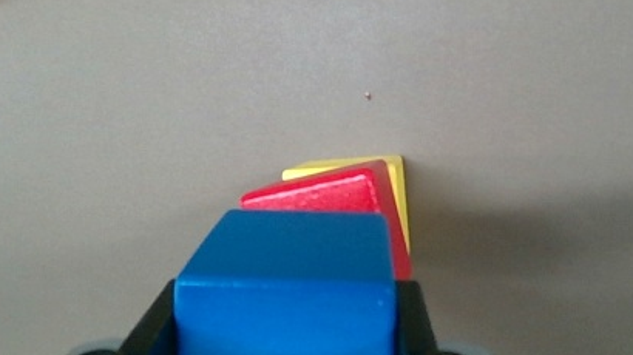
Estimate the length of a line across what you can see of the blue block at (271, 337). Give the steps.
Physical size ~ 4.9 cm
Opposite edges: (178, 337), (392, 337)
Size in the image = 392 - 178 = 214 px
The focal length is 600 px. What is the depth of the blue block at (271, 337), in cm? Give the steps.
Depth = focal length * physical size / size in the image = 600 * 4.9 / 214 = 13.7 cm
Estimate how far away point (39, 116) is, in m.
0.34
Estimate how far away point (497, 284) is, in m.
0.29
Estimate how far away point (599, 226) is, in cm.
28.3
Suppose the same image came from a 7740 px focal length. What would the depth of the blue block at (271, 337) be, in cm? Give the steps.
Depth = focal length * physical size / size in the image = 7740 * 4.9 / 214 = 177.2 cm
